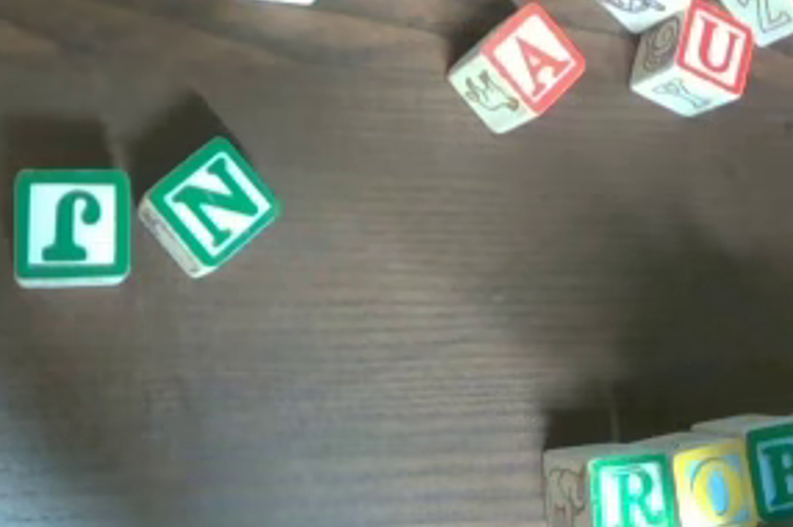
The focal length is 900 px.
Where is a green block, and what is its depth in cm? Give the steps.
Location: (70, 203)
Edges: (73, 173), (73, 287)
Size in the image = 287 - 173 = 114 px
Actual size ≈ 3.1 cm
Depth = focal length * actual size / size in the image = 900 * 3.1 / 114 = 24.5 cm
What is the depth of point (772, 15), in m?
0.362
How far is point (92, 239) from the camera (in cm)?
24.9
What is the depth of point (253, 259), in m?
0.293
